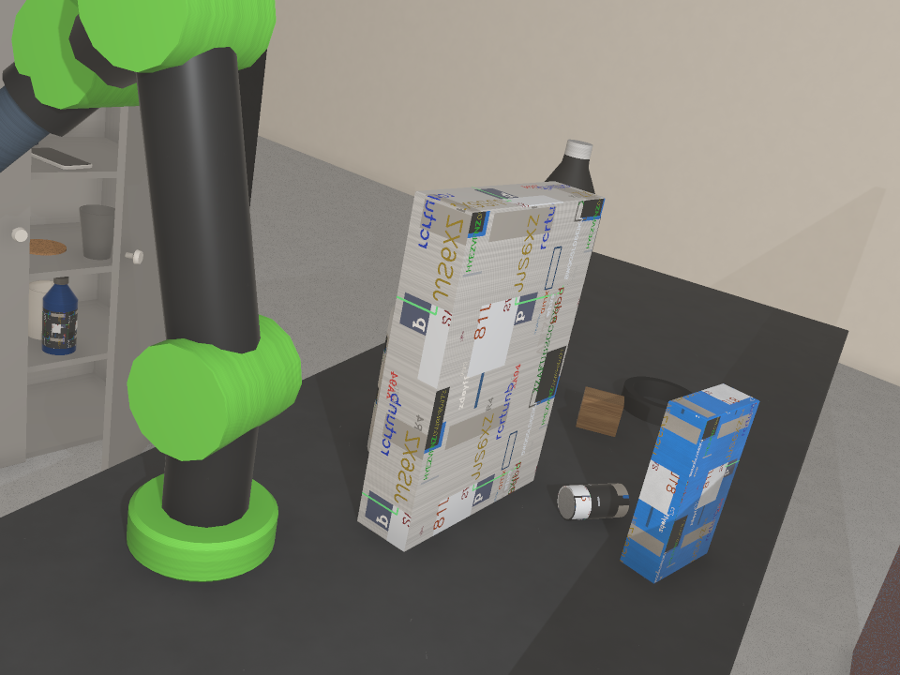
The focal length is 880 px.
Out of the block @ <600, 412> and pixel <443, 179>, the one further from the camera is pixel <443, 179>.
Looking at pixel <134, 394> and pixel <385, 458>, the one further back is pixel <385, 458>.
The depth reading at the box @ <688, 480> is 73.6 cm.
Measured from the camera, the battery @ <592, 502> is 83.4 cm away.
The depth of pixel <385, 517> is 75.2 cm.
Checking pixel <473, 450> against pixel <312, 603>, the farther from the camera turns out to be pixel <473, 450>.
